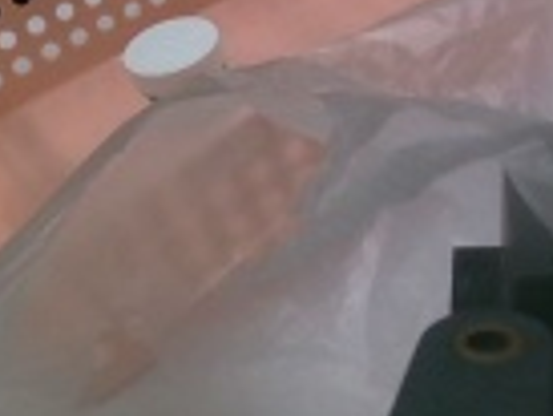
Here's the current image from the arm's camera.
Estimate the distance that separates the surface at (30,98) and the surface at (34,98). Report lengths in m. 0.002
distance camera the surface at (260,18)
Report lengths in m. 0.484
Less than 0.3 m between the lens and the surface at (34,98)? No.
Which of the surface at (304,10) and the surface at (147,82) is at the front, depth-wise? surface at (147,82)
Distance from the surface at (74,58) to the surface at (147,82)? Report lengths in m. 0.122
Could you estimate how far the surface at (30,98) is from the camera? Report lengths in m. 0.484
